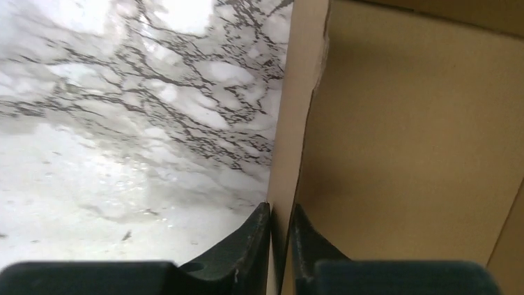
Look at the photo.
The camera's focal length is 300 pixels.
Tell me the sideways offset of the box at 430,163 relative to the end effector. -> Right 9.2 cm
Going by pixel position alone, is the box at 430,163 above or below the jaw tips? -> Above
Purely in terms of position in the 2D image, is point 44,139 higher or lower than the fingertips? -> Higher
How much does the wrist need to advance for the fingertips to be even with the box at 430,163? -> Approx. 4.2 cm
